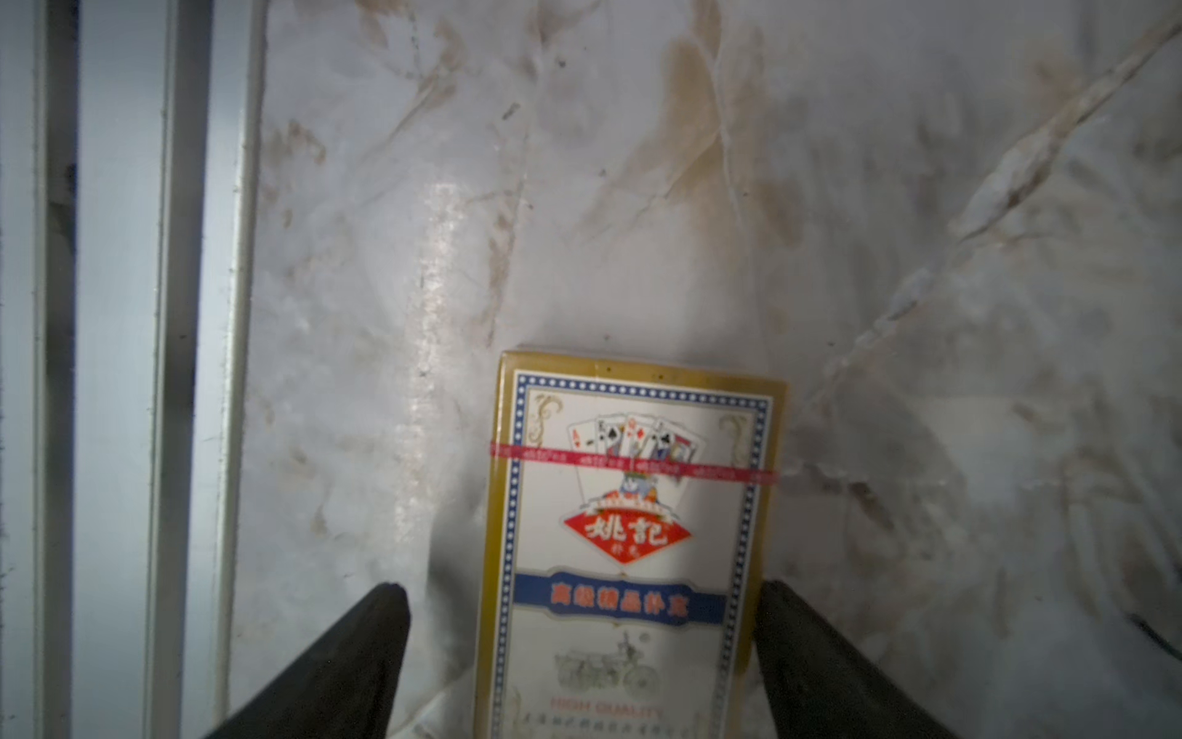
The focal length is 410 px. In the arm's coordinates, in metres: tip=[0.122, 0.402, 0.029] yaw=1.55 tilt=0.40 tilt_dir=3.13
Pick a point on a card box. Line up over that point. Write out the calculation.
Card box: pixel (630, 511)
Where the gripper would land: (584, 602)
Gap right in the image ≈ 0.010 m
Gap up in the image ≈ 0.023 m
Image right, in the arm's axes = (cos(yaw), sin(yaw)) = (cos(1.55), sin(1.55)) = (0.021, 1.000)
Image up, in the arm's axes = (-sin(yaw), cos(yaw)) = (-1.000, 0.021)
Move = gap right × image right + gap up × image up = 0.010 × (0.021, 1.000) + 0.023 × (-1.000, 0.021) = (-0.023, 0.010) m
Goal = tip + move = (0.122, 0.402) + (-0.023, 0.010) = (0.099, 0.412) m
Distance to move = √((-0.023)² + 0.010²) = 0.025 m
Lined up already (within 0.02 m)? 0.025 ≥ 0.02, so no
